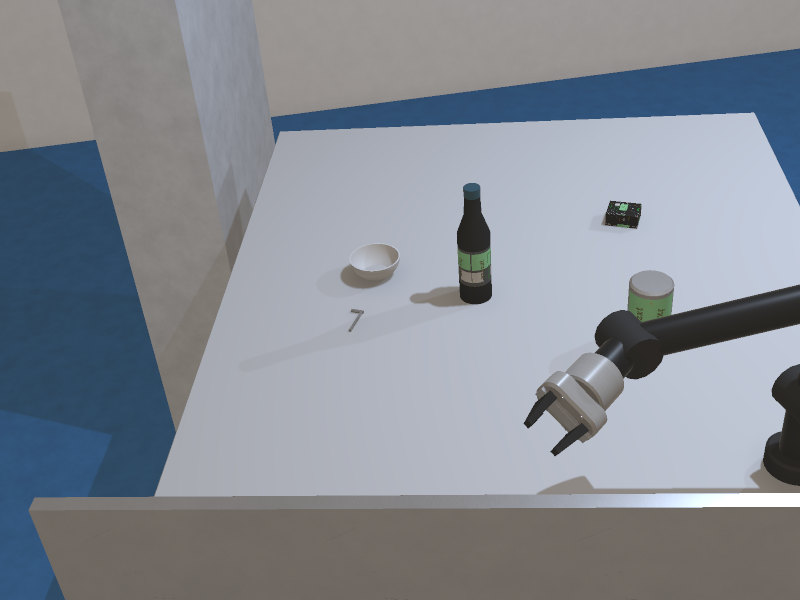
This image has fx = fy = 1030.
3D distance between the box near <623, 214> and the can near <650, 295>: 0.4 meters
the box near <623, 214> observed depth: 2.1 meters
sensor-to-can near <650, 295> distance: 1.7 meters
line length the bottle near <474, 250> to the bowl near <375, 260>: 0.3 meters
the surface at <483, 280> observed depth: 1.9 meters
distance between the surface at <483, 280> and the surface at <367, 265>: 0.3 meters
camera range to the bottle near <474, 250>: 1.8 meters
